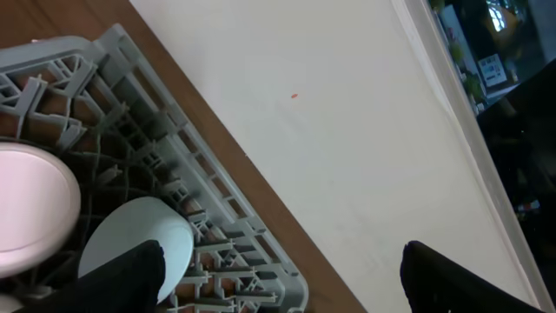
**Question:** How far is the dish rack at (89, 108) from where the fingertips are? Roughly is fine.
**Answer:** approx. 15 inches

